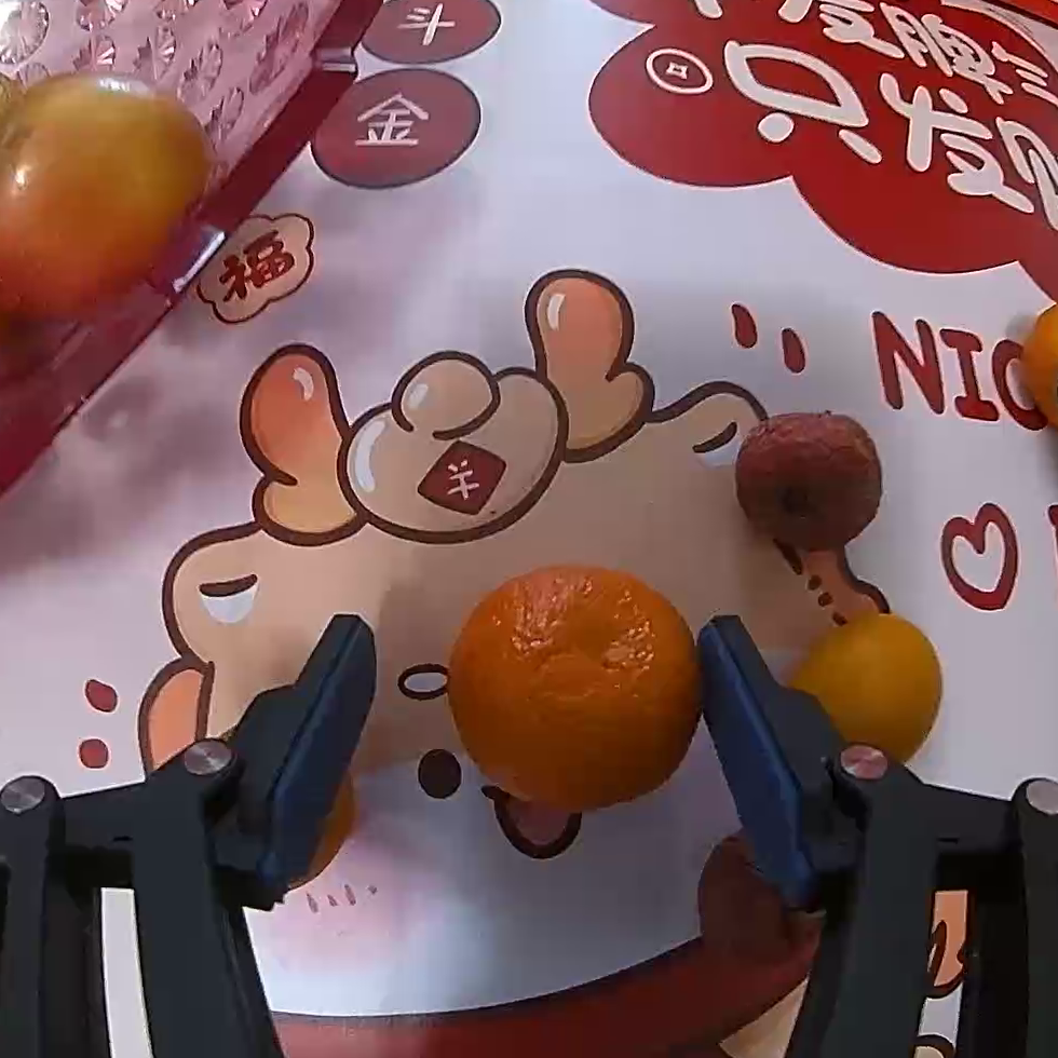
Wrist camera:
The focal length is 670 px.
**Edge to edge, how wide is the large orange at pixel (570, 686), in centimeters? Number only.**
4.2

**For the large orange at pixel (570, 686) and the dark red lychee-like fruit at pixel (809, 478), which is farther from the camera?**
dark red lychee-like fruit

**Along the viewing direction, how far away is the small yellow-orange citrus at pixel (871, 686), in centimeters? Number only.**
10.9

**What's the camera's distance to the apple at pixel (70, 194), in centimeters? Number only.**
10.9

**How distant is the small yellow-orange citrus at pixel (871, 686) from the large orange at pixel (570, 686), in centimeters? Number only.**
6.1

